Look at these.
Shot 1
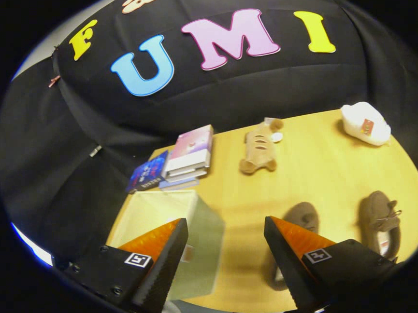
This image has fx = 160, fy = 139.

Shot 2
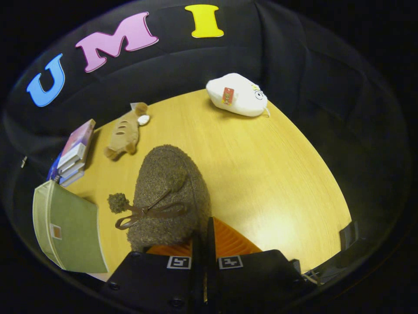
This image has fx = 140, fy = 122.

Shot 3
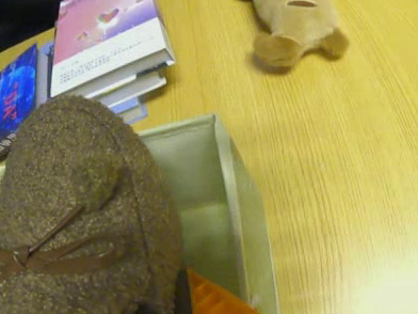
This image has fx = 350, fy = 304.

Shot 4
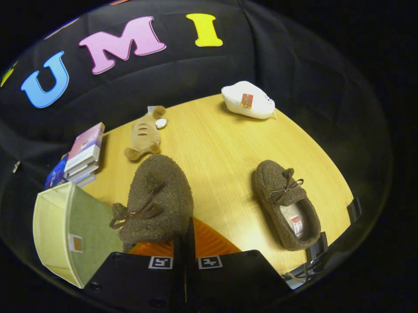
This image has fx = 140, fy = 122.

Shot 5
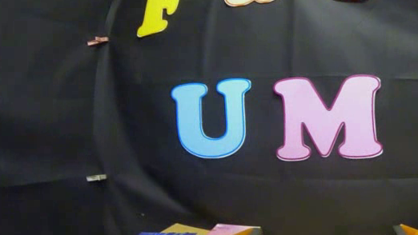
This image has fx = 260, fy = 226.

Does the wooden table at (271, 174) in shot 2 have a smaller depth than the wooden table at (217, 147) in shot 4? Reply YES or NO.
YES
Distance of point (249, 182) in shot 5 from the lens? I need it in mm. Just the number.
950
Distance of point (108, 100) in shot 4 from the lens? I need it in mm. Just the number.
524
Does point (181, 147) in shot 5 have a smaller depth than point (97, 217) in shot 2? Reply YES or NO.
NO
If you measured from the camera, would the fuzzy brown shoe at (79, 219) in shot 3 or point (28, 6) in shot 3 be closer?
fuzzy brown shoe at (79, 219) in shot 3
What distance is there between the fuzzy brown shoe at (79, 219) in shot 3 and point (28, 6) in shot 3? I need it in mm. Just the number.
727
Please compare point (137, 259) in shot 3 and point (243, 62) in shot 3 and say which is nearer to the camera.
point (137, 259) in shot 3
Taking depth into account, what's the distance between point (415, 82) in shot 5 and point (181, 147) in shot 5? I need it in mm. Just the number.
950
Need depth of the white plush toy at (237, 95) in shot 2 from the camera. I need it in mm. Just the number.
332
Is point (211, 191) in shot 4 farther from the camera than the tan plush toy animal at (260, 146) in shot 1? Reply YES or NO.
NO
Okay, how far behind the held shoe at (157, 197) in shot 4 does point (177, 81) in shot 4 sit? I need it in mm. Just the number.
493
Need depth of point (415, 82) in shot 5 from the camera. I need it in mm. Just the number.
681
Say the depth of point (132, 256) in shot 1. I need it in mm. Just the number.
68
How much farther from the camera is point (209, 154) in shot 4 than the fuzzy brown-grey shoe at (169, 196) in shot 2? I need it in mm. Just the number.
285
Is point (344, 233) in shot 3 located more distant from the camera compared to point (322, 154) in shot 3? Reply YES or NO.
NO
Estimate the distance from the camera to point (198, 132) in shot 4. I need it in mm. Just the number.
490
